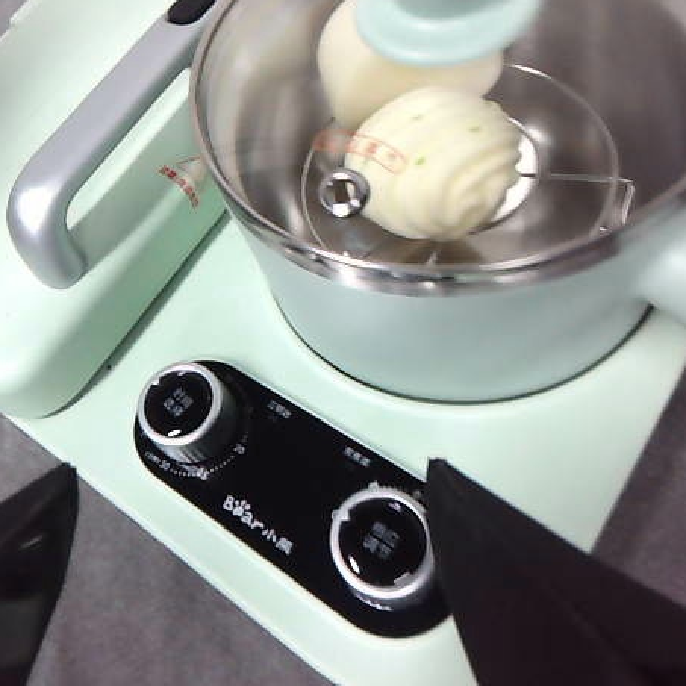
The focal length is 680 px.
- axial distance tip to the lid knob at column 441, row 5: 3.5 in
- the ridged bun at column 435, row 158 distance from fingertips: 5.4 in
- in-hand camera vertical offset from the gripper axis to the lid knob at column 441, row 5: Up: 3.3 in
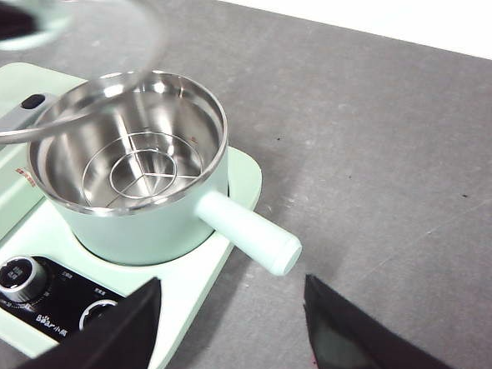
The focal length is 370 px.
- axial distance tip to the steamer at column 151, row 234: 6.0 in
